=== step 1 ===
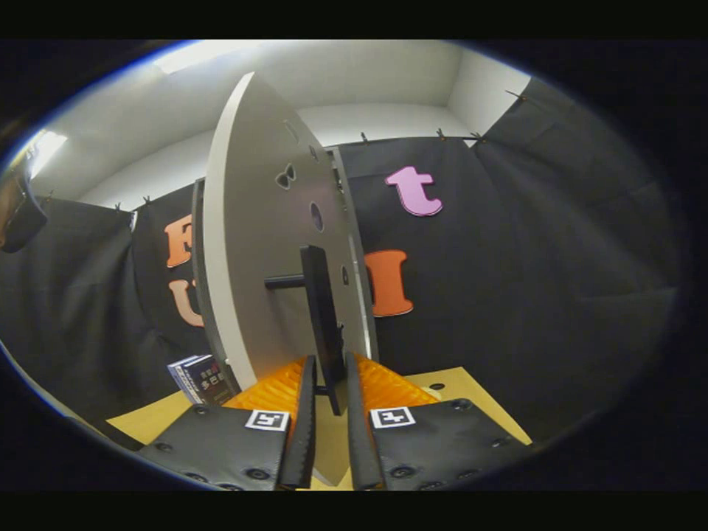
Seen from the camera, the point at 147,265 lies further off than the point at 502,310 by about 11.0cm.
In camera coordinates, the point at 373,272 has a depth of 77.6cm.
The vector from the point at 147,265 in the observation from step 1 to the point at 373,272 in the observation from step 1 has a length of 104.4cm.
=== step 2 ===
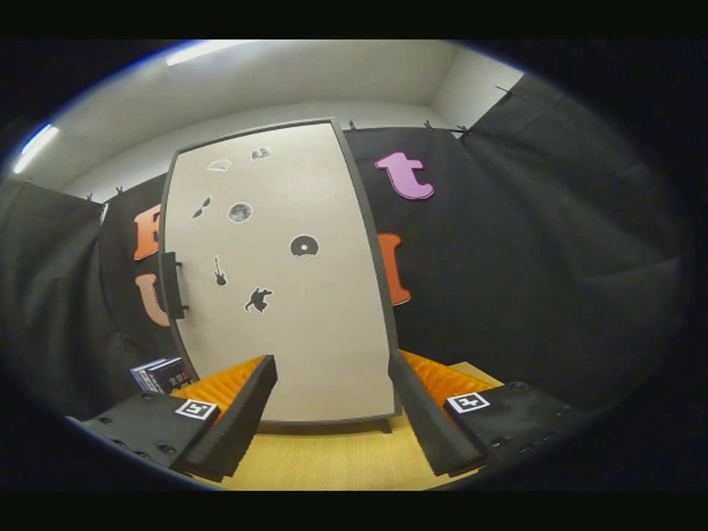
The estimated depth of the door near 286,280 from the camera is 36.8cm.
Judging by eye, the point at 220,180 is 38.4cm from the camera.
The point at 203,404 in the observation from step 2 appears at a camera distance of 6.5cm.
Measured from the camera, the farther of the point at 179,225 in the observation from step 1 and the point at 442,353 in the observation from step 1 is the point at 179,225 in the observation from step 1.
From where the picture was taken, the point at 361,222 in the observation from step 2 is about 38.8cm away.
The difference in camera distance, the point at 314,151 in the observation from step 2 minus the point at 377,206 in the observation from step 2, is -42.4cm.
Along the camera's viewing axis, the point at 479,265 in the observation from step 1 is 75.8cm out.
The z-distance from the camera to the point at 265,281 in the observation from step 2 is 36.4cm.
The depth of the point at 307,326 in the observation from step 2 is 36.5cm.
